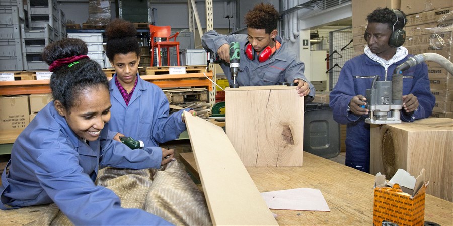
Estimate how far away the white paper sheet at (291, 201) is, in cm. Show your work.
Endpoints: (262, 197), (325, 200)
Real size ~ 22.7 cm
Size in pixels = sqrt((325 - 262)**2 + (200 - 197)**2) = 63 px
Focal length ~ 330 px
Depth = focal length * real size / size in pixels = 330 * 22.7 / 63 = 118.9 cm
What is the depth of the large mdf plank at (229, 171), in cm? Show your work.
Endpoints: (184, 111), (253, 225)
Real size ~ 40.1 cm
Size in pixels = sqrt((253 - 184)**2 + (225 - 111)**2) = 133 px
Depth = focal length * real size / size in pixels = 330 * 40.1 / 133 = 99.5 cm
